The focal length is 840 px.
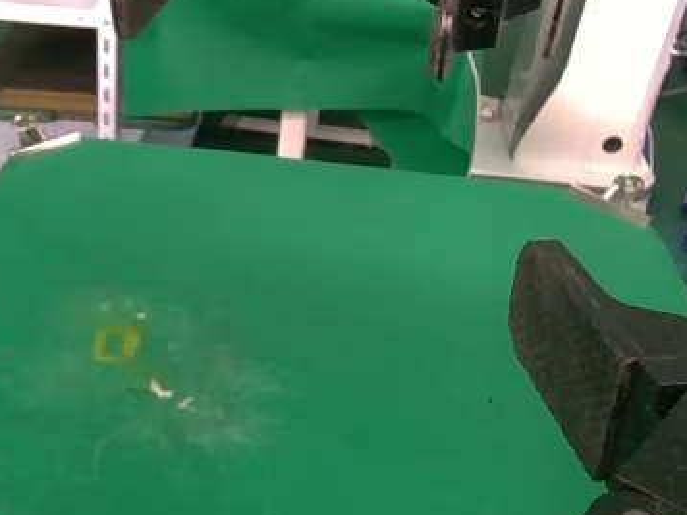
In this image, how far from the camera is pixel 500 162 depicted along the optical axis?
7.020ft

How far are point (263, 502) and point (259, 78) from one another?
105.7 centimetres

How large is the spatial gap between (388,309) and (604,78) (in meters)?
1.502

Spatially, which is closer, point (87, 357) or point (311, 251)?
point (87, 357)

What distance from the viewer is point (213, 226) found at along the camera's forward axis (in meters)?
0.709

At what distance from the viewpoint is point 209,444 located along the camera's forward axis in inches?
20.53

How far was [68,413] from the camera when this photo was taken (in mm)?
515

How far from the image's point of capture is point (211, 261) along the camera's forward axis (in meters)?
0.669

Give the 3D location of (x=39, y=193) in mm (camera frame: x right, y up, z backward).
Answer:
(-266, 55, -702)

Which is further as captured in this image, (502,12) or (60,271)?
(60,271)

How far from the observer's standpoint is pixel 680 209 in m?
2.578

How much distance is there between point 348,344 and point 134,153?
306 mm

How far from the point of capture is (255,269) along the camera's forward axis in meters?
0.674

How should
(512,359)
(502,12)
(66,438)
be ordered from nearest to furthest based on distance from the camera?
(502,12), (66,438), (512,359)

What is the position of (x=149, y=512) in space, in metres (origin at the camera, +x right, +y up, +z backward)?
(-0.111, -0.145, -0.473)

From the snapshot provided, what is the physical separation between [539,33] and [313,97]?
0.778m

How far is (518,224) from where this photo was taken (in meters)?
0.793

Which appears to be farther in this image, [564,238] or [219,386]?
[564,238]

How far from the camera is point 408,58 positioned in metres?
1.389

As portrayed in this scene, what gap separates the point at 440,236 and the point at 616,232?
16.5 centimetres

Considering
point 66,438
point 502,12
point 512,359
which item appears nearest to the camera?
point 502,12

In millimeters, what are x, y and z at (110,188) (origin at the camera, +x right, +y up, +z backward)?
(-208, 62, -729)

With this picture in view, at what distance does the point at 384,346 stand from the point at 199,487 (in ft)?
0.618
